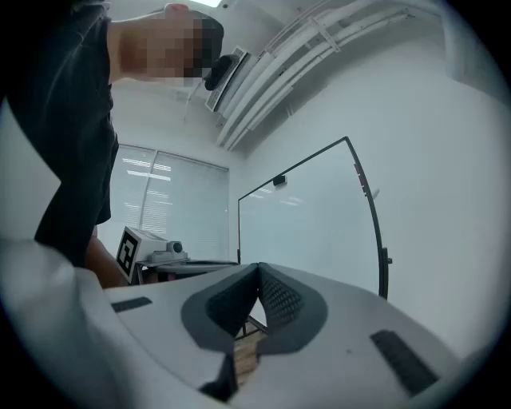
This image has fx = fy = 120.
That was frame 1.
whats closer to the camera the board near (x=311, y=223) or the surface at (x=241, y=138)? the board near (x=311, y=223)
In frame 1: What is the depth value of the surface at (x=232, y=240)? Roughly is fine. roughly 164 cm
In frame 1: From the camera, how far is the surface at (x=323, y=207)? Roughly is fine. roughly 62 cm
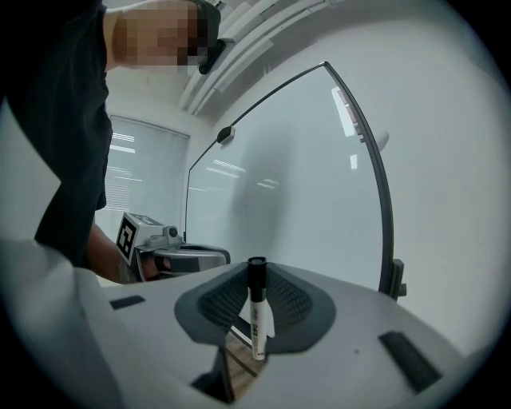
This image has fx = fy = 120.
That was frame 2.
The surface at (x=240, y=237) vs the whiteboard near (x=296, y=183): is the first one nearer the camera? no
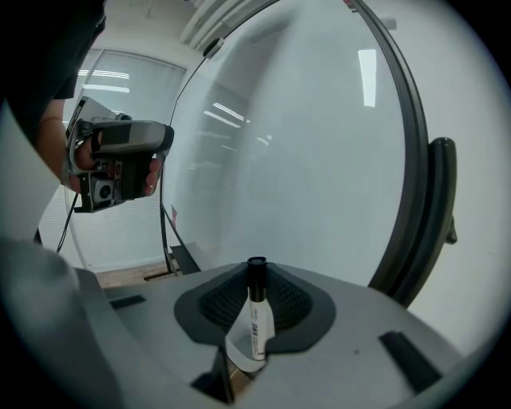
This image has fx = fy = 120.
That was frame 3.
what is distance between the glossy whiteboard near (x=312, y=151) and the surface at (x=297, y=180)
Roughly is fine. roughly 3 cm
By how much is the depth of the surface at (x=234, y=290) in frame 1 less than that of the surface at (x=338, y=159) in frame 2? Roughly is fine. 15 cm
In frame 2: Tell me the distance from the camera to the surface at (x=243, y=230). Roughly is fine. roughly 42 cm
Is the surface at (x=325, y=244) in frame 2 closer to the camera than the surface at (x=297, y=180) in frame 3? no
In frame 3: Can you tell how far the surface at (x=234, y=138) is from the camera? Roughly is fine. roughly 18 cm
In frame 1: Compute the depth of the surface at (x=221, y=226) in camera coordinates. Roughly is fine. roughly 163 cm
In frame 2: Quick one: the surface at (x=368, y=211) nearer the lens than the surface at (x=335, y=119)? yes
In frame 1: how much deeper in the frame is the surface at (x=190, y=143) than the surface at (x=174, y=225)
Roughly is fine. roughly 33 cm
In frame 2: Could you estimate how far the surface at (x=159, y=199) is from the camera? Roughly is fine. roughly 113 cm
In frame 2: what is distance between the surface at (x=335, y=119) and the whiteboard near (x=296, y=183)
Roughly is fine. roughly 19 cm
